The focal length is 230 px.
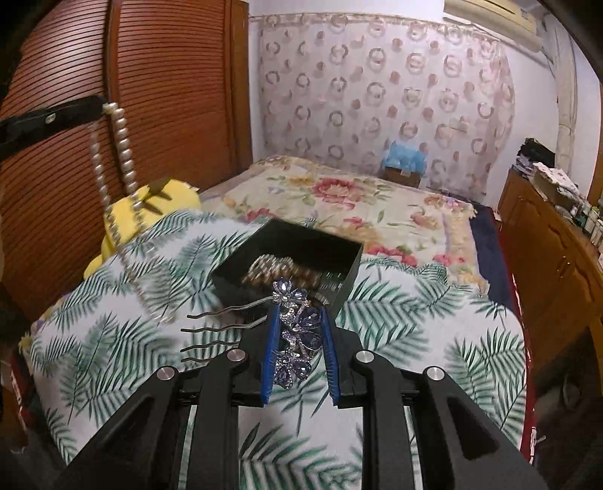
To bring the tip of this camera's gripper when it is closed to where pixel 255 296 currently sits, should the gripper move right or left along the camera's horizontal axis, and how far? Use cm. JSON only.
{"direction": "left", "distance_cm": 4.2}

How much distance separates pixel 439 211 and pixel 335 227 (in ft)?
1.98

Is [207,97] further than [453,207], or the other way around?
[453,207]

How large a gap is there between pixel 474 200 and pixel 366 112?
121.2 centimetres

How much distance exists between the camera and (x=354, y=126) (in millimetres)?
1754

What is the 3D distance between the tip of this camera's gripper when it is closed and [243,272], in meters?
0.17

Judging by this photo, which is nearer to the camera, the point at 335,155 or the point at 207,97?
the point at 207,97

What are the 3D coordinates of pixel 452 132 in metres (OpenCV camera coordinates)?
(1.240, -0.990, 1.398)

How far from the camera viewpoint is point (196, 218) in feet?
1.39

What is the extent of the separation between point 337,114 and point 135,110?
1626 millimetres

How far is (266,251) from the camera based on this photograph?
315 millimetres

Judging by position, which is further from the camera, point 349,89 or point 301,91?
point 301,91

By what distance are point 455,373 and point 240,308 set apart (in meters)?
0.25

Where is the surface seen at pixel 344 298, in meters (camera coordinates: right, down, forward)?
(0.049, 0.050, 0.255)

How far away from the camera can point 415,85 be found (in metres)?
1.32

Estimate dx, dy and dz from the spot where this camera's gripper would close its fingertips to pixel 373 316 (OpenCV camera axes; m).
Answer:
(0.083, 0.035, 0.124)

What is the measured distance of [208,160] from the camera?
111.4 cm

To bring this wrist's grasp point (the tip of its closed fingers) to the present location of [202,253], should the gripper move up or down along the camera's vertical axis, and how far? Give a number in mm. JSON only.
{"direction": "up", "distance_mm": 38}

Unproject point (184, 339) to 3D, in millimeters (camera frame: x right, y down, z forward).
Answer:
(-132, 97, 229)

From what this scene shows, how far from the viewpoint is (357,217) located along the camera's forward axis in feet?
3.12

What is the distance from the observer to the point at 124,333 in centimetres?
22.4

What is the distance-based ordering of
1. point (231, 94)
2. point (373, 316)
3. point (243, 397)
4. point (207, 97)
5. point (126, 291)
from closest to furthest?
1. point (243, 397)
2. point (373, 316)
3. point (126, 291)
4. point (207, 97)
5. point (231, 94)

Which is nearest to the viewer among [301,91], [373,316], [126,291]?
[373,316]

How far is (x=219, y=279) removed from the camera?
22.4 cm

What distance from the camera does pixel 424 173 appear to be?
1715mm

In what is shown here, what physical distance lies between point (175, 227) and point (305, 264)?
276 millimetres

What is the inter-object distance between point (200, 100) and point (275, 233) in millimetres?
1056
